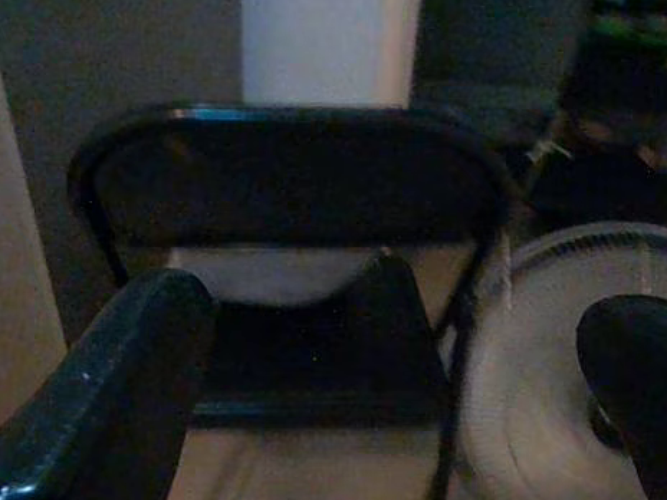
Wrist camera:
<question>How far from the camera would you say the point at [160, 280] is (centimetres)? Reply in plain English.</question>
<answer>In this image, the depth of the point at [160, 280] is roughly 9.0 cm.</answer>
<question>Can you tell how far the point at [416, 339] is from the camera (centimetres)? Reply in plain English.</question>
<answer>Relative to the camera, the point at [416, 339] sits at a depth of 75.4 cm.</answer>
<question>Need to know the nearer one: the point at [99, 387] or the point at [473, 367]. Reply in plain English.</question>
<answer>Between the point at [99, 387] and the point at [473, 367], the lens is nearest to the point at [99, 387].</answer>
